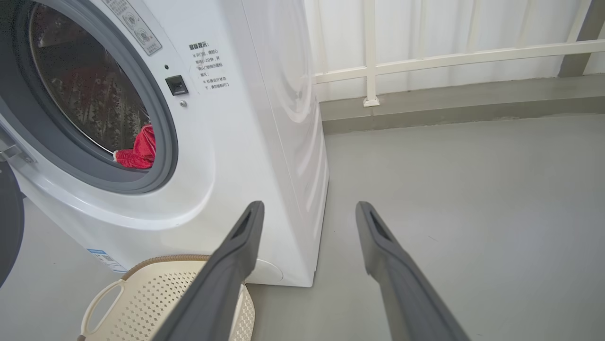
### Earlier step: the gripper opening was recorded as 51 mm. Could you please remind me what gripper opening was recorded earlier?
It was 51 mm.

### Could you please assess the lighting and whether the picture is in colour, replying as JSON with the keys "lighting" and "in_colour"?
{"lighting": "bright", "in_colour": true}

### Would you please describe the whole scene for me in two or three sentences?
A white front-loading washing machine stands on a grey floor with its door open and a red cloth visible inside the drum. A cream-coloured basket with holes sits in front of it, and a white railing runs along the back. Two dark gripper fingers reach in from the bottom of the view.

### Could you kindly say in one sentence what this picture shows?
The picture shows a gripper's view of an open white washing machine with a red cloth inside and a cream basket in front of it.

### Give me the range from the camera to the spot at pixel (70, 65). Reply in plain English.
Maybe 43.2 cm.

